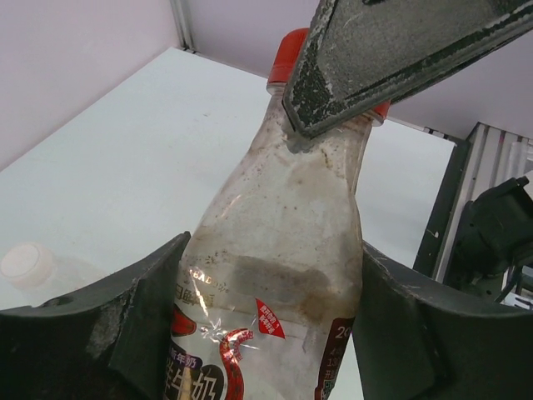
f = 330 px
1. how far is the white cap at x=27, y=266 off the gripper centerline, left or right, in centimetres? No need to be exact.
About 18 centimetres left, I think.
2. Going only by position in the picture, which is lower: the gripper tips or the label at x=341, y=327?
The label at x=341, y=327 is lower in the picture.
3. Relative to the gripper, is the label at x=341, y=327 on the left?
No
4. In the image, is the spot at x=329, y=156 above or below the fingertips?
In the image, the spot at x=329, y=156 is above the fingertips.
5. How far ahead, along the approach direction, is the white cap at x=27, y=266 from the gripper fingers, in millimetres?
35 millimetres more.
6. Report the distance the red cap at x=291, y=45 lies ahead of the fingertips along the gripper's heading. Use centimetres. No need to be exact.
About 2 centimetres along the axis.
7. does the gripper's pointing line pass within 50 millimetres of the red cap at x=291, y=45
No
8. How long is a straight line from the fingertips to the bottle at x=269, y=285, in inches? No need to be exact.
That's about 2 inches.
